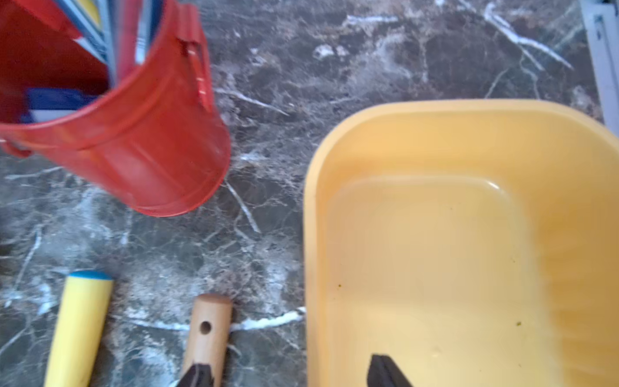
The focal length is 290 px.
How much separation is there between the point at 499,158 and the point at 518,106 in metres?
0.04

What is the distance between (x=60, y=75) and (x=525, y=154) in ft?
0.88

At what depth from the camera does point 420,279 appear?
0.20m

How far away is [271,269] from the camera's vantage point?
7.67 inches

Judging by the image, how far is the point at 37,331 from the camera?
0.562 feet

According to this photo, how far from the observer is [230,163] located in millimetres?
216

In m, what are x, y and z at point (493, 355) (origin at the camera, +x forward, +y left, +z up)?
(0.188, -0.114, -0.095)

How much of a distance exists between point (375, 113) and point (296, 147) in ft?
0.26

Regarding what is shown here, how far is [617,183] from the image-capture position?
161 mm

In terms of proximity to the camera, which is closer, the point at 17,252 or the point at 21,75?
the point at 21,75

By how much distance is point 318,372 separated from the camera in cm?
12.1

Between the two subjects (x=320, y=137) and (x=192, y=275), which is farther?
(x=320, y=137)

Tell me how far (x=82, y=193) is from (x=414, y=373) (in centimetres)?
25.6

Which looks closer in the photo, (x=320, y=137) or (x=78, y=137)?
(x=78, y=137)

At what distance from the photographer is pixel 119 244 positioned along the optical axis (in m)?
0.19

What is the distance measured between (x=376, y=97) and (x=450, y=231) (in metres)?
0.11

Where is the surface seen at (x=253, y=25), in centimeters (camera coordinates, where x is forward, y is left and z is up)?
(25.4, 4.9, 13.2)

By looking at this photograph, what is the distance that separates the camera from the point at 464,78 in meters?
0.25

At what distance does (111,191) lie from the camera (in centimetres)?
15.9

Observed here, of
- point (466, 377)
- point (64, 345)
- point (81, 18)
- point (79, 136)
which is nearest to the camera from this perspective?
point (79, 136)

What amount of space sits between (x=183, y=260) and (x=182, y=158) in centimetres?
7.4

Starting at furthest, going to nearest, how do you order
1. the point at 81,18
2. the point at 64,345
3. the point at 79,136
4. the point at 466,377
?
the point at 466,377
the point at 64,345
the point at 81,18
the point at 79,136

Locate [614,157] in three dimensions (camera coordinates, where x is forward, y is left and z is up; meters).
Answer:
(0.161, -0.149, 0.016)
